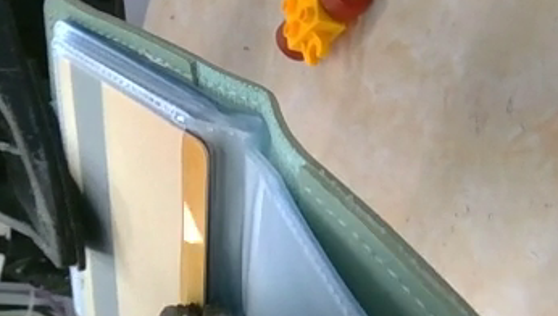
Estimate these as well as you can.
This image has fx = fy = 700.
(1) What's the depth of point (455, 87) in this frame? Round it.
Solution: From where the picture was taken, point (455, 87) is about 0.33 meters away.
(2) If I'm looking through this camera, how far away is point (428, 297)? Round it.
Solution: Measured from the camera, point (428, 297) is 0.10 meters away.
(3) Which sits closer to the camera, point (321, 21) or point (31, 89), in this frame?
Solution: Measured from the camera, the closer of point (321, 21) and point (31, 89) is point (31, 89).
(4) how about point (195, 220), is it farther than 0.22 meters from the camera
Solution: No.
